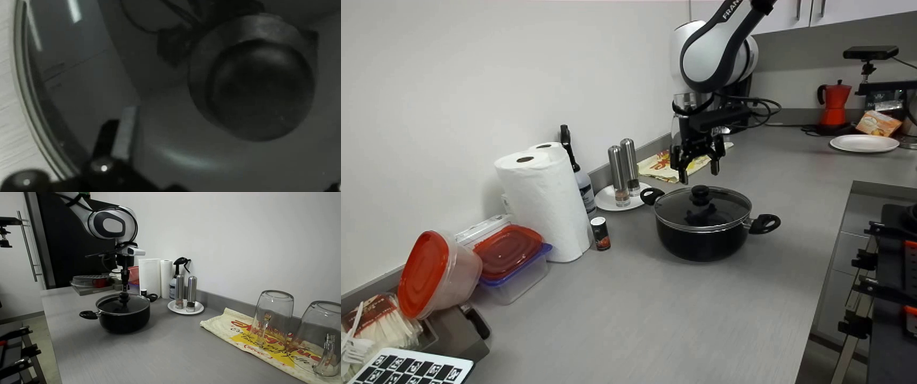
Operator: Checking: how far is the surface at column 220, row 59 from my camera right now? A rough figure will do.
Robot: 208 mm
Operator: How far into the scene is the black knob near column 262, row 90, counting from the camera? A rough figure will do.
Robot: 208 mm
Operator: What's the distance to the surface at column 5, row 68 from the camera position? A rough figure will do.
Robot: 361 mm
